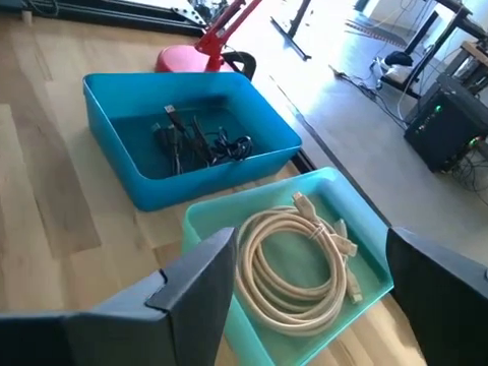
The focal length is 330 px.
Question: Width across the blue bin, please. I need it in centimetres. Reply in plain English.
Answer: roughly 26.0 centimeters

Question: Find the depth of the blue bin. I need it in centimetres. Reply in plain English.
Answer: About 36.1 centimeters.

